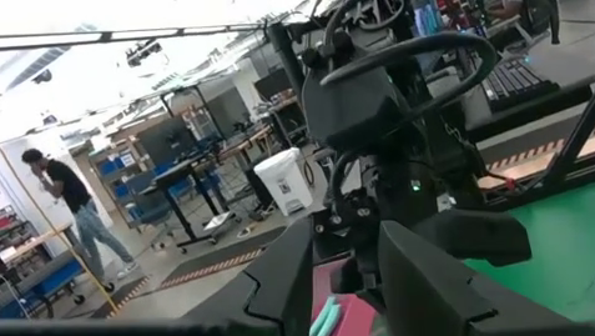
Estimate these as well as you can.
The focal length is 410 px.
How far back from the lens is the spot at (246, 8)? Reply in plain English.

5.18 metres, roughly.

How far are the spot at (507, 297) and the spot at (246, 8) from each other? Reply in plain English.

I get 5.56 metres.

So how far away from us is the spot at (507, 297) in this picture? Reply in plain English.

0.06 metres.

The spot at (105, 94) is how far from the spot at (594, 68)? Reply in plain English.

Close to 5.39 metres.

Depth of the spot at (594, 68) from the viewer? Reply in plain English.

Roughly 0.97 metres.

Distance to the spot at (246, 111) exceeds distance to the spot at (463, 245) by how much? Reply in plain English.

The spot at (246, 111) is 5.43 metres farther back.

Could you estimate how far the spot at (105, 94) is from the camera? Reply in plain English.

5.25 metres or so.

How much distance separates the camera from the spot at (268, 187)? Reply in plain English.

The camera is 4.12 metres from the spot at (268, 187).

